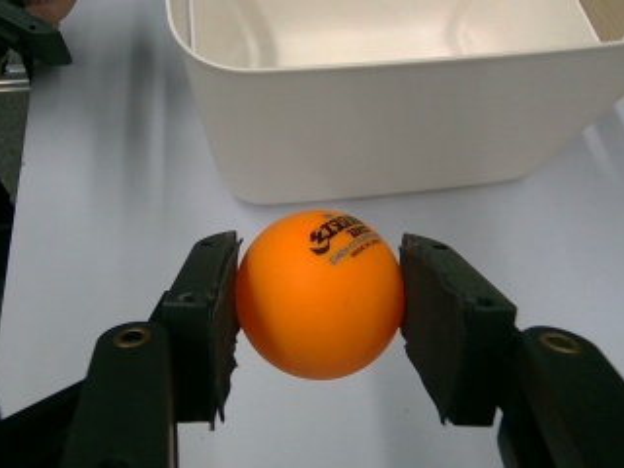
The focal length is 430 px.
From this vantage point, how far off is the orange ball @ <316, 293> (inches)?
2.9 in.
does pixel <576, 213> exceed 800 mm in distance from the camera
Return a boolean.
False
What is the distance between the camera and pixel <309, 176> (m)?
0.271 m.
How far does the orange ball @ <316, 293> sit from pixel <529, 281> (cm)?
28.3 cm.
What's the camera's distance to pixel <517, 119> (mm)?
243 mm.
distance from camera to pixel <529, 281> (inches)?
12.3 in.
